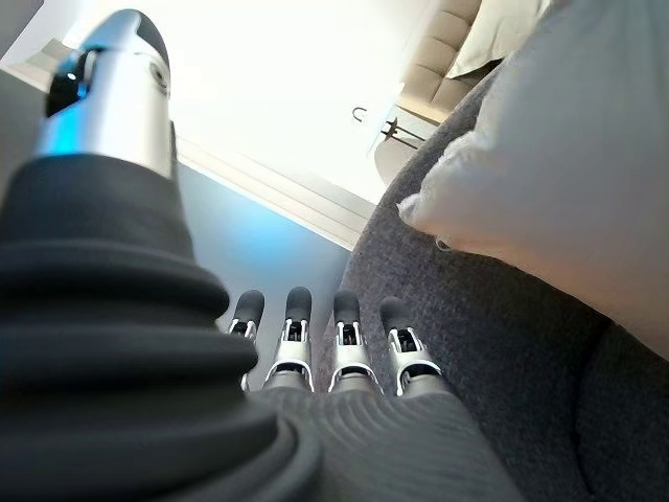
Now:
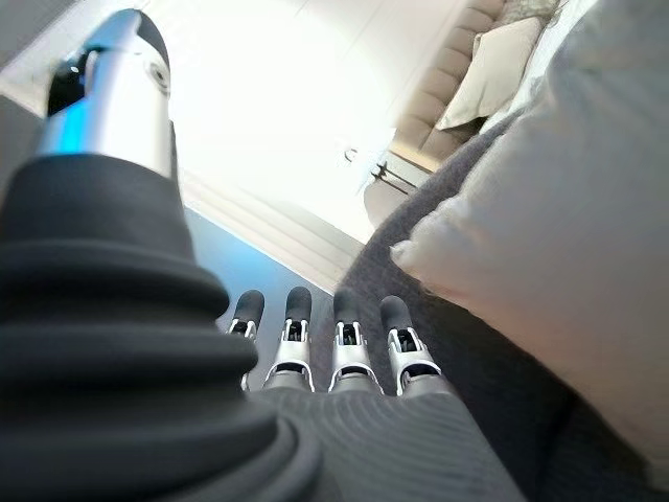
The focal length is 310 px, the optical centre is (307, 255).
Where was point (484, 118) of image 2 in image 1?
[498, 61]
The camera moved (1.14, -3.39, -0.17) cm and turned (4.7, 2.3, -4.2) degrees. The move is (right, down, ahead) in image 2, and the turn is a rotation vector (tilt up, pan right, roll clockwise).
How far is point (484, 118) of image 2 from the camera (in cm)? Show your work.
Same point in image 1: (498, 61)
Lens distortion: small
With the camera's turn undone = (498, 61) rotated by (-4.7, -2.3, 4.2) degrees = (485, 112)
Parallax in y = 112 - 118 = -6 px, too small to triangulate
Depth ~ 152.4 cm
